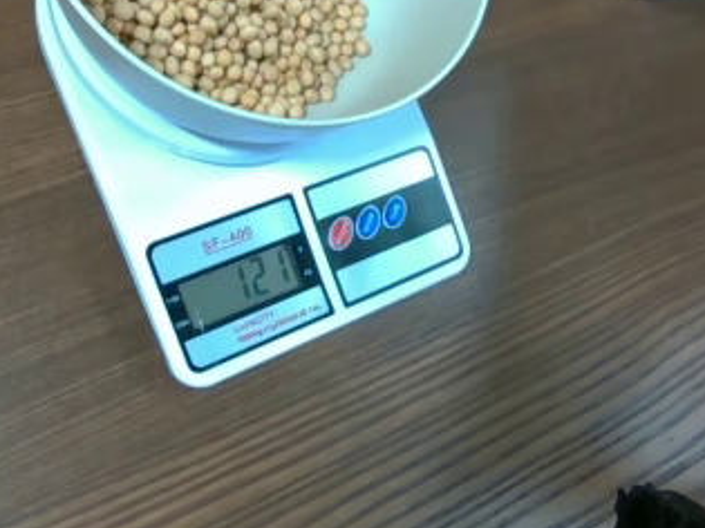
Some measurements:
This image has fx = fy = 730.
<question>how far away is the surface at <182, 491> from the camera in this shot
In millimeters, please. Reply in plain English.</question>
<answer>The surface at <182, 491> is at a depth of 291 mm.</answer>
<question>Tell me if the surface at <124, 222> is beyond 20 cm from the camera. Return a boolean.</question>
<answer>true</answer>
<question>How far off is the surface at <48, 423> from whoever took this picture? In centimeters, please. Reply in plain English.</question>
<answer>The surface at <48, 423> lies at roughly 27.6 cm from the camera.</answer>
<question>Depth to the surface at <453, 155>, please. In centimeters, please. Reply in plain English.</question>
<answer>The estimated depth of the surface at <453, 155> from the camera is 37.3 cm.</answer>
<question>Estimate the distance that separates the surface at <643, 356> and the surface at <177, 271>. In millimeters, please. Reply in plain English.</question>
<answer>The Euclidean distance from the surface at <643, 356> to the surface at <177, 271> measures 253 mm.</answer>
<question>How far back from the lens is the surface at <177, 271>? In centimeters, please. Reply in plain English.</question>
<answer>The distance between the lens and the surface at <177, 271> is 28.6 cm.</answer>
